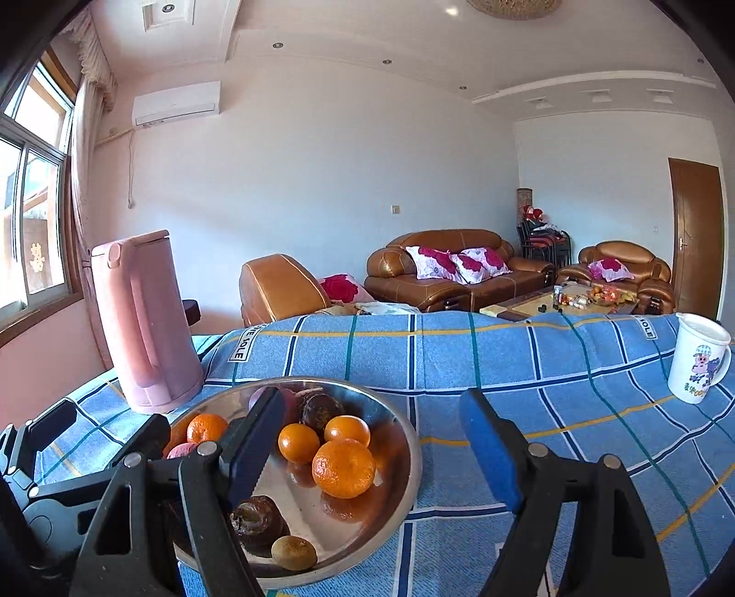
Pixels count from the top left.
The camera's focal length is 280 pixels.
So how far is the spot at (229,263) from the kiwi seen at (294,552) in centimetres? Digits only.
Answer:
240.7
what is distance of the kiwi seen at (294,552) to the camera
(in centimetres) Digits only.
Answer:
12.2
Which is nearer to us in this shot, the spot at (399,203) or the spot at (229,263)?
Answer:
spot at (229,263)
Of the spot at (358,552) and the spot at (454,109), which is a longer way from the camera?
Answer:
spot at (454,109)
